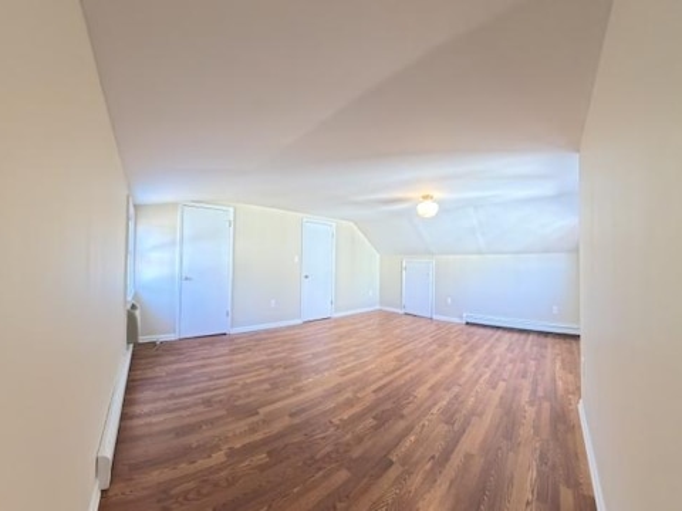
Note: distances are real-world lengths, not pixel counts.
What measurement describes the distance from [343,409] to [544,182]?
2.94 metres

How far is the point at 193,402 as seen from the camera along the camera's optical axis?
111 inches

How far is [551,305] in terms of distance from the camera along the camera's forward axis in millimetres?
5968

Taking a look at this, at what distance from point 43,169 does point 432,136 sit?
2.08m

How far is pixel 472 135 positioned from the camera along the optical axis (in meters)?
2.33

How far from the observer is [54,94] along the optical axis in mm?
924

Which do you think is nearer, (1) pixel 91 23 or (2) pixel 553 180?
(1) pixel 91 23

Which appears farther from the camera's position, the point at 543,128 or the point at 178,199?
the point at 178,199

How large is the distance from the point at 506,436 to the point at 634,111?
2.12 meters

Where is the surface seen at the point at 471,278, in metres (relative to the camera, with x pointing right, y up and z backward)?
(2.46, -0.45, -6.91)

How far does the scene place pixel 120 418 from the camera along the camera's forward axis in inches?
95.9

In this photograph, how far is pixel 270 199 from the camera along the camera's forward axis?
194 inches

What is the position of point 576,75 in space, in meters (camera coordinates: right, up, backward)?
(1.05, 0.80, -1.64)

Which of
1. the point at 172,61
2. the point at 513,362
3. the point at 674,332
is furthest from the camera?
the point at 513,362

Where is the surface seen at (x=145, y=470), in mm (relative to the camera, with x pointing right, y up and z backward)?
(-1071, -1175, -1892)

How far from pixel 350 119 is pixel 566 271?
527 cm

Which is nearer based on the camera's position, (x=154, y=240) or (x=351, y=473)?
(x=351, y=473)

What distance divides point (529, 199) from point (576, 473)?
10.9 ft

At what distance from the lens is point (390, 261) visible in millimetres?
8602

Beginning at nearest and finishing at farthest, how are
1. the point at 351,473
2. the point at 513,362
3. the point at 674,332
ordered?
1. the point at 674,332
2. the point at 351,473
3. the point at 513,362

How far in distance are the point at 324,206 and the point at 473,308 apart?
11.7 feet

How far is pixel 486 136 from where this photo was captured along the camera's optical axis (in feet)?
7.71

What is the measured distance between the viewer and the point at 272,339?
16.8ft
